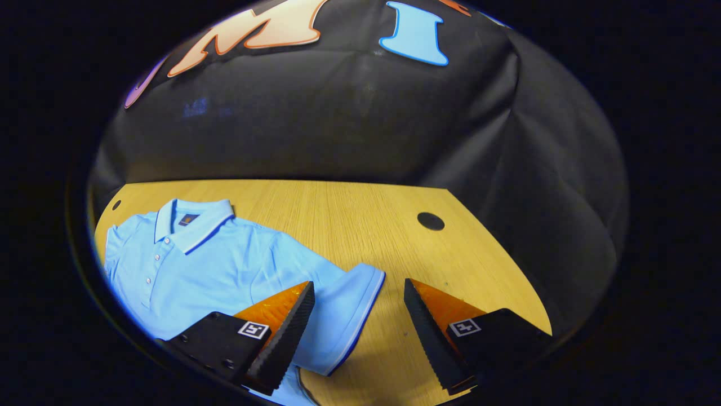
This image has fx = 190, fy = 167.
Query: Is it the desk @ (360, 219) or the surface at (365, 175) that's farther from the camera? Return JSON.
Result: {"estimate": "surface at (365, 175)"}
Query: Between the surface at (375, 281) and the surface at (429, 85), which is further from where the shot was taken? Return JSON.
Result: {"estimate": "surface at (429, 85)"}
Query: How far is the desk @ (360, 219) located from the surface at (288, 181) in cm? Return JSON.
Result: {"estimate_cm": 18.4}
Query: I want to know how far the surface at (434, 175) is from the camera. [cm] Return JSON.
Result: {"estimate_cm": 48.0}
